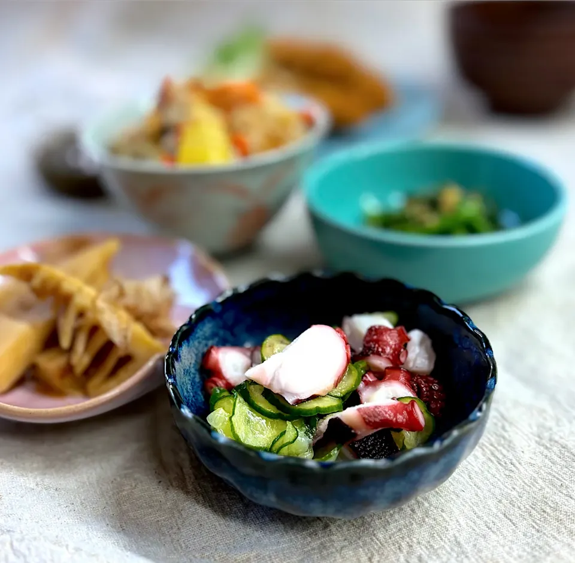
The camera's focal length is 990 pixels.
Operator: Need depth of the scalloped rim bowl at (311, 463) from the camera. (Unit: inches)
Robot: That's 11.9 inches.
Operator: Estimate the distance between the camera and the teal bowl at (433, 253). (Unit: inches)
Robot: It's 16.1 inches away.
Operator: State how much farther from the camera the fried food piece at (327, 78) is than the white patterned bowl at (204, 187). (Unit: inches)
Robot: About 8.6 inches.
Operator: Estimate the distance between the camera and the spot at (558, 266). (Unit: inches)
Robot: About 18.7 inches from the camera.
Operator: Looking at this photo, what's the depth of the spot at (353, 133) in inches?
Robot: Roughly 24.6 inches from the viewpoint.
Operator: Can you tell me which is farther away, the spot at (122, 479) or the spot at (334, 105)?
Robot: The spot at (334, 105), by depth.
